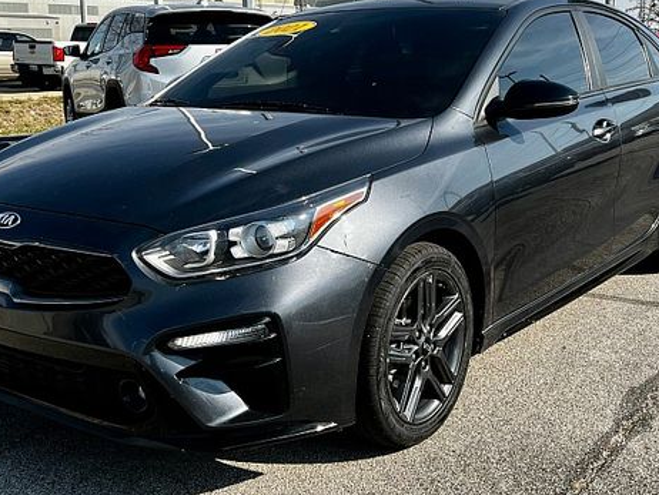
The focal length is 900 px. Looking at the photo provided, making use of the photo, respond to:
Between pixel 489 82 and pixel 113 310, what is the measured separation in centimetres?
185

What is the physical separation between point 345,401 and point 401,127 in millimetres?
1067

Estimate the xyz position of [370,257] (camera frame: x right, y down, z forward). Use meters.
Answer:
(0.13, 0.03, 2.85)

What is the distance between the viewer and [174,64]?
29.7 feet

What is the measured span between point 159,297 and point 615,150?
2587 mm

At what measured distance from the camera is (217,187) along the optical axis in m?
2.85

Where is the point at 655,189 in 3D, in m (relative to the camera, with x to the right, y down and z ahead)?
(1.75, -0.31, 4.82)

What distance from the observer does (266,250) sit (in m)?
2.68

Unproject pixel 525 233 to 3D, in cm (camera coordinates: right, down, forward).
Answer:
(79, -6, 362)

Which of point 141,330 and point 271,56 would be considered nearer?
point 141,330

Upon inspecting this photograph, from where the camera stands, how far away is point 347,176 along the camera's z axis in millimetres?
2952

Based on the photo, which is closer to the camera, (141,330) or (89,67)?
(141,330)

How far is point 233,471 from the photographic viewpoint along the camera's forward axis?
3.03m

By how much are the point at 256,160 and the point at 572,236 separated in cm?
163

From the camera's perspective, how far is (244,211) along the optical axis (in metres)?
2.73

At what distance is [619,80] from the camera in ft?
15.1

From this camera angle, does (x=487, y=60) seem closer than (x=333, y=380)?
No

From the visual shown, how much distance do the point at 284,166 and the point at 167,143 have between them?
1.90 feet

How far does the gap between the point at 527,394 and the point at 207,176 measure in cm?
162

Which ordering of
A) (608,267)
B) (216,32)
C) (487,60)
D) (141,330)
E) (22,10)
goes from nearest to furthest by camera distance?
(141,330) < (487,60) < (608,267) < (216,32) < (22,10)

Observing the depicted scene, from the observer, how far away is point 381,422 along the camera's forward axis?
9.75ft

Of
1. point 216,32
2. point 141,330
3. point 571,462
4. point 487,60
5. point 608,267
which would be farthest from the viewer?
point 216,32

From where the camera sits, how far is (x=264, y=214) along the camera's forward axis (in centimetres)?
272
